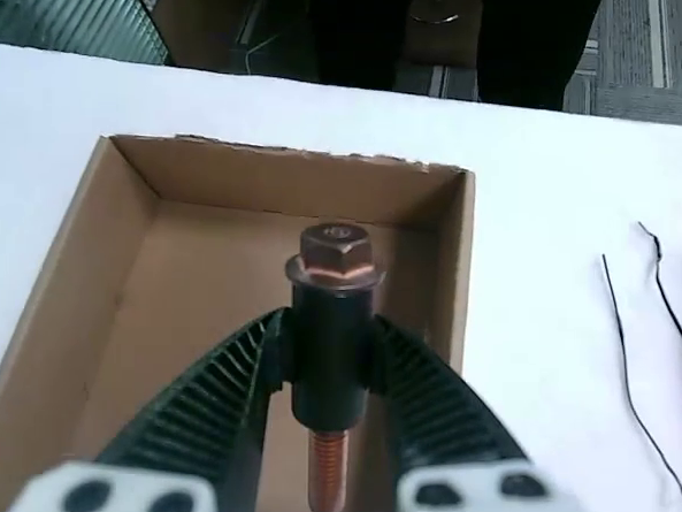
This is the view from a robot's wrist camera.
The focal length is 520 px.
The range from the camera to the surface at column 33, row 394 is 18.8 cm.
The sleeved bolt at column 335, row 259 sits 12.0 cm from the camera.
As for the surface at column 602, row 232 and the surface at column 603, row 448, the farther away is the surface at column 602, row 232.
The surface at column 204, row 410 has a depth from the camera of 9.8 cm.
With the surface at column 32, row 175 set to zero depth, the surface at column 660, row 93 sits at 74.5 cm.
